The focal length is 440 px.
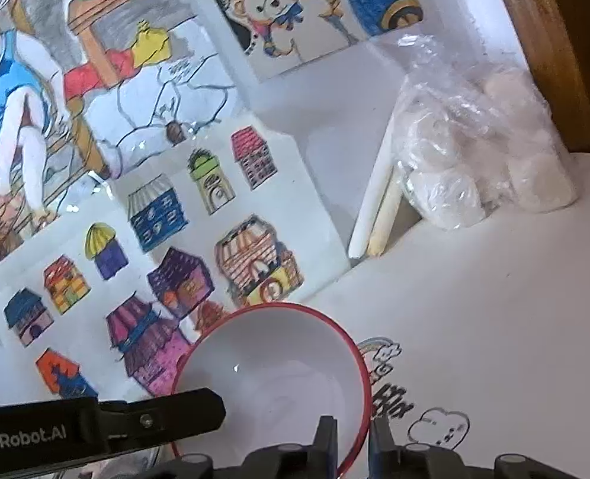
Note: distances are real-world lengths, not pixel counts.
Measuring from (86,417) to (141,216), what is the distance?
327 millimetres

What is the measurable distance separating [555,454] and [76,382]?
44.3 centimetres

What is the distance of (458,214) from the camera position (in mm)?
470

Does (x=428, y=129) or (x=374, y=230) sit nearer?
(x=428, y=129)

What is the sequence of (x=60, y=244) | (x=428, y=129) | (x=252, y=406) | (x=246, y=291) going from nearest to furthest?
(x=252, y=406) → (x=60, y=244) → (x=428, y=129) → (x=246, y=291)

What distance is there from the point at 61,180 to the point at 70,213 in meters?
0.034

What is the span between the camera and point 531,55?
50.3 centimetres

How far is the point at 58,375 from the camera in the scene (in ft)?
1.324

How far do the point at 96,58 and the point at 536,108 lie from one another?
1.485ft

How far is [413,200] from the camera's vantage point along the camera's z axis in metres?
0.494

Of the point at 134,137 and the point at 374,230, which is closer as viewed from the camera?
the point at 134,137

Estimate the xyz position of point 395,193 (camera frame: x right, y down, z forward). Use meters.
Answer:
(0.118, -0.057, 0.513)

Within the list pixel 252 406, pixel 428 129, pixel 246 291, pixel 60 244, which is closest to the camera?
pixel 252 406

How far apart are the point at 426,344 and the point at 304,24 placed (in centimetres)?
37.1

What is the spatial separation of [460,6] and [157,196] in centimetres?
48.5

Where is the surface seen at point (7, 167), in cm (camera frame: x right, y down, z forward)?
(-28.3, -8.4, 36.3)

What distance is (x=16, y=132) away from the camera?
0.362 m

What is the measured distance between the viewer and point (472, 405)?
259mm

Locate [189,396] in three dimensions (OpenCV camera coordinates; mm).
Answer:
(-44, 61, 165)

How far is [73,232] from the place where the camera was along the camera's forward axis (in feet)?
1.309

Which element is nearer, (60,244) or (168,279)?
(60,244)

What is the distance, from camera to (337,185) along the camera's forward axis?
0.509 meters

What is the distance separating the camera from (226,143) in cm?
45.0
